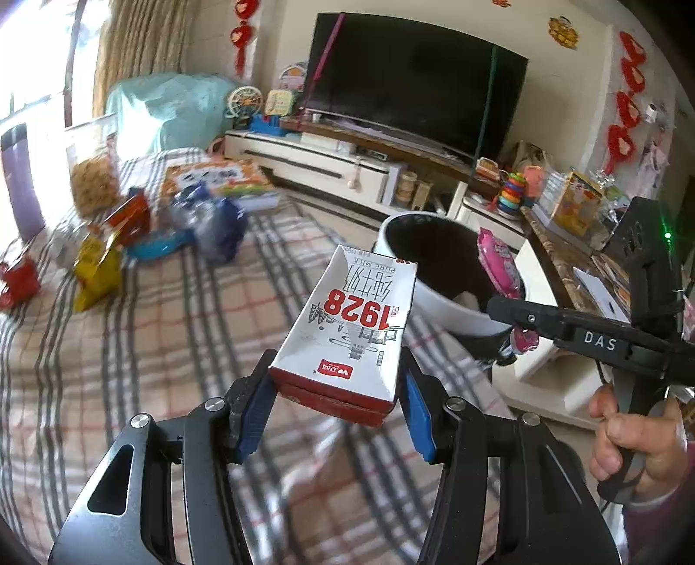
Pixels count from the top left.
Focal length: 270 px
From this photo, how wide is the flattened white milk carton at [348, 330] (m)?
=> 0.045 metres
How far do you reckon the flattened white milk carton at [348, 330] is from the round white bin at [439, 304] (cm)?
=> 14.5 centimetres
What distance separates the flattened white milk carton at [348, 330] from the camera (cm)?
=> 11.1 centimetres
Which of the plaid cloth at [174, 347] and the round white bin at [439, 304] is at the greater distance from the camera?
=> the round white bin
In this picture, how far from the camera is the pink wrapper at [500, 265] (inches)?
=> 6.8 inches
